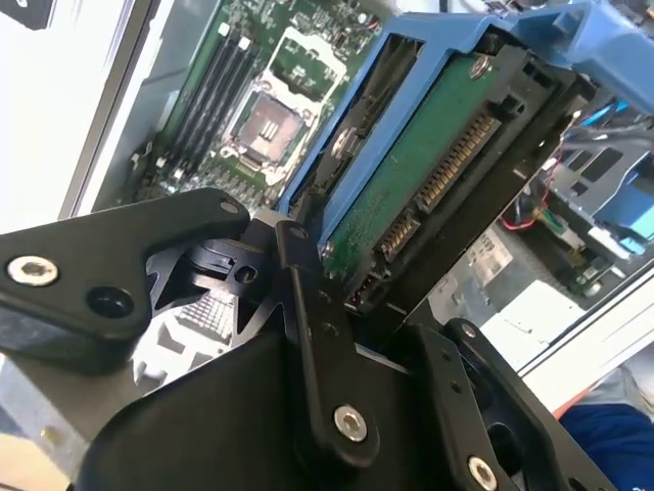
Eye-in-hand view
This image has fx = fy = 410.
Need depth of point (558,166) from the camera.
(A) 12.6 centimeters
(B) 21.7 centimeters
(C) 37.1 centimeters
(C) 37.1 centimeters
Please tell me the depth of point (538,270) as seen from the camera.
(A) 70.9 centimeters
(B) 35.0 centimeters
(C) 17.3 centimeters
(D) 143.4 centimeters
(B) 35.0 centimeters
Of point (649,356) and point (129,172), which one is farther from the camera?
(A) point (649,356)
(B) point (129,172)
(A) point (649,356)
